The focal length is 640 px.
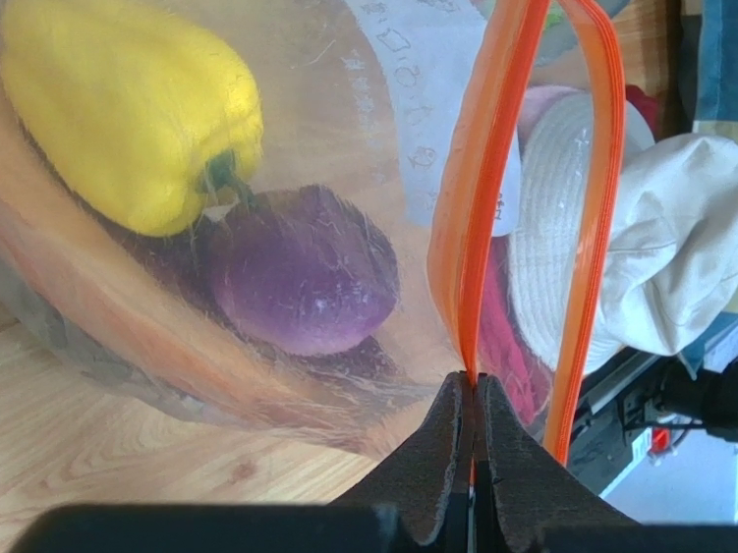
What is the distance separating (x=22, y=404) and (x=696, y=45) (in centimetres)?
60.2

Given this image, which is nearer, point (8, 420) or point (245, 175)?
point (245, 175)

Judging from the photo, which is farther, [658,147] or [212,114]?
[658,147]

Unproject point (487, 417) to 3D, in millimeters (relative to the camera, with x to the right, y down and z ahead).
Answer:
(21, 25, 111)

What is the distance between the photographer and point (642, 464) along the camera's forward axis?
73.5cm

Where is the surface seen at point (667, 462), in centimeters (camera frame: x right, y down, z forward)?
(39.5, 24.7, 78.3)

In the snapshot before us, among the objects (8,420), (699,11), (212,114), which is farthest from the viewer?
(699,11)

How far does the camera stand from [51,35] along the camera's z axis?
0.248 m

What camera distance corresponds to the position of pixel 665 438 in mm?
769

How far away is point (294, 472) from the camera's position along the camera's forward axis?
16.89 inches

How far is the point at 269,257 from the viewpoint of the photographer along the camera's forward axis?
0.263 meters

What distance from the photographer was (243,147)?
0.256 m

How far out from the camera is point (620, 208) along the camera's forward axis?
0.453 m

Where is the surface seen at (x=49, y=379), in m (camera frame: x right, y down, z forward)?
(-0.151, 0.050, 0.332)

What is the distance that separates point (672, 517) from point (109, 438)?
782mm

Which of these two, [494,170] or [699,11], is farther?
[699,11]

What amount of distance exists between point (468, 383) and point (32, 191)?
19.0cm

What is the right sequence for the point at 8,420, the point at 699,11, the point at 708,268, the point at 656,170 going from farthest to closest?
the point at 699,11 > the point at 708,268 > the point at 656,170 > the point at 8,420

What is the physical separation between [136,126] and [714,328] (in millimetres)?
619

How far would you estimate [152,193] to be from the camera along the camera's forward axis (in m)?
0.244

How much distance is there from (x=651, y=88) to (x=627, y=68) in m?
0.048

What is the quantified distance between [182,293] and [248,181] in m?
0.050

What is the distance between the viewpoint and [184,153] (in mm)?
242
